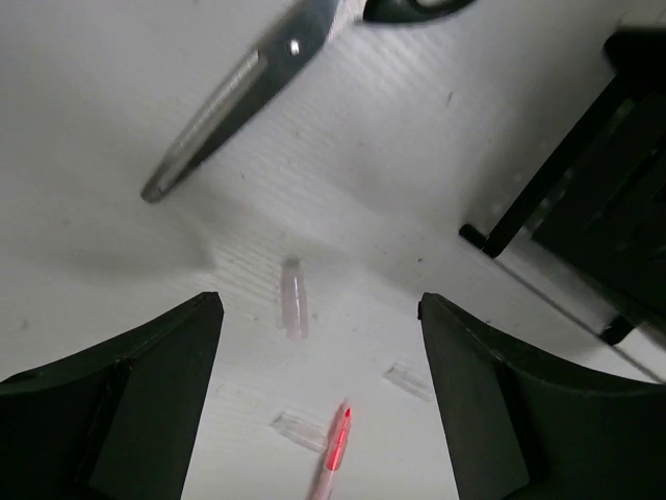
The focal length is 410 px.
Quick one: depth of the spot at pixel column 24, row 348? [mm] ~151 mm
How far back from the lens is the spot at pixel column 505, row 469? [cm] ~7.7 cm
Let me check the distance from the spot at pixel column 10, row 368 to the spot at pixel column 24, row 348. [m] ~0.010 m
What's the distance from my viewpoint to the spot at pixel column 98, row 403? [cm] ~7.3 cm
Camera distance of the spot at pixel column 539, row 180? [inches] ~7.5 in
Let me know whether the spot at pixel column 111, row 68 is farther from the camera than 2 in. yes
